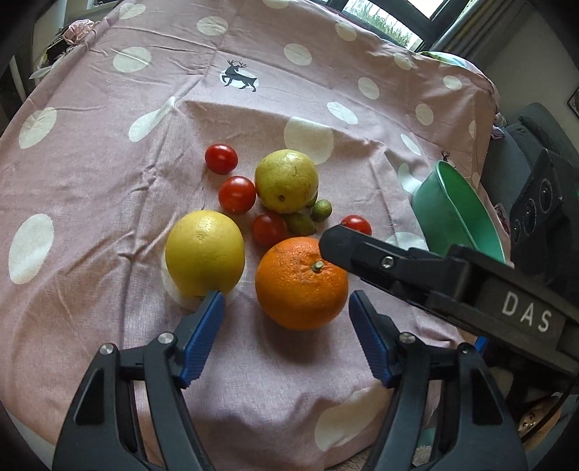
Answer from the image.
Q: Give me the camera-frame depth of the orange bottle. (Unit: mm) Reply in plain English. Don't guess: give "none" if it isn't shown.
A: none
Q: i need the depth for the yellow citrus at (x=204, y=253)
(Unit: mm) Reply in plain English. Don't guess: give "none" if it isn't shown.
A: The yellow citrus at (x=204, y=253) sits about 112 mm away.
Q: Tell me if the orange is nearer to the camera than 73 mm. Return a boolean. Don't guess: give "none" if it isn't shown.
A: False
